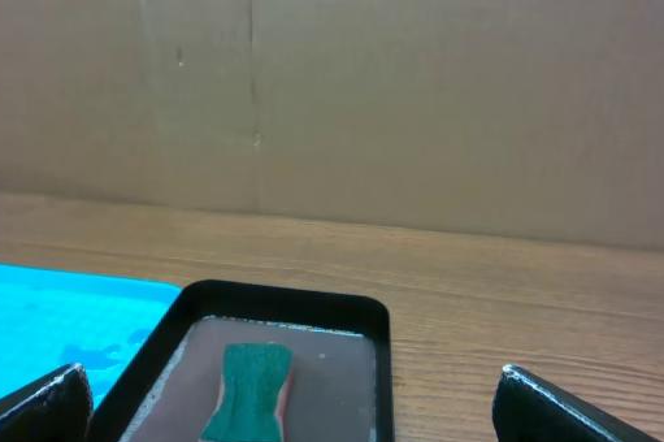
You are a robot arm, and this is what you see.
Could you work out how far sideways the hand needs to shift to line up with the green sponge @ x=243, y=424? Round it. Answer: Should be 3 centimeters to the left.
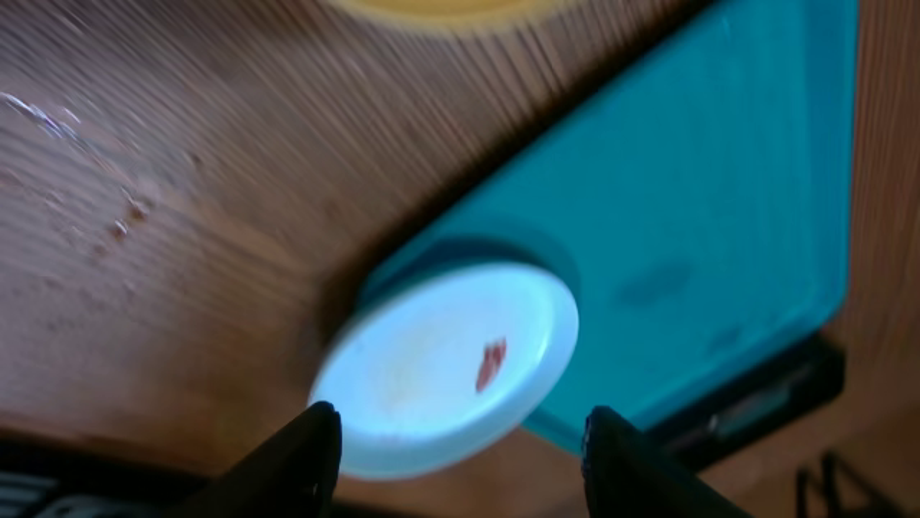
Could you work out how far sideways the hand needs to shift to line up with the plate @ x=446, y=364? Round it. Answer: Should be 1 centimeter to the left.
